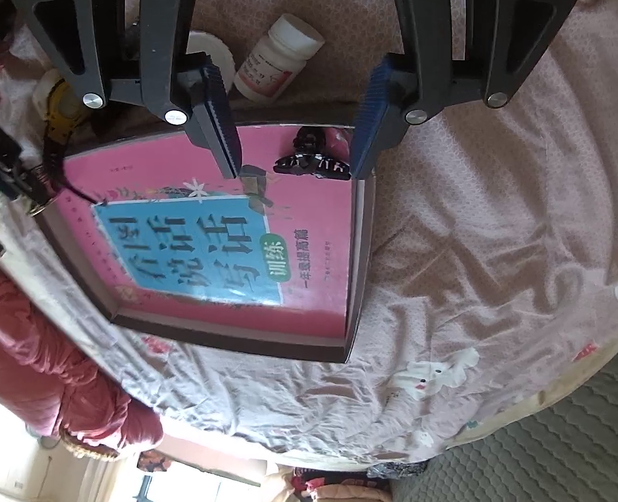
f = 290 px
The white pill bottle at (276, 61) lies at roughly 11.2 cm from the camera.
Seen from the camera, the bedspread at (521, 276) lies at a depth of 19.5 cm.
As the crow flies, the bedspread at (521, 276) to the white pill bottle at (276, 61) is 23.9 cm.
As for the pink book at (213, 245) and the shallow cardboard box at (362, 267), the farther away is the pink book.
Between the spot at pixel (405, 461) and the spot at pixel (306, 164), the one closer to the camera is the spot at pixel (306, 164).
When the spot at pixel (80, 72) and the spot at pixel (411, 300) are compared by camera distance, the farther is the spot at pixel (411, 300).
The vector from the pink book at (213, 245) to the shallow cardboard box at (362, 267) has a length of 11.5 cm.
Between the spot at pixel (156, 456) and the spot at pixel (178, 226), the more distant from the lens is the spot at pixel (156, 456).
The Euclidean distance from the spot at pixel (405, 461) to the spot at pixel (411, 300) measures 89.1 cm.
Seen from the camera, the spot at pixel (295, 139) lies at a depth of 13.9 cm.
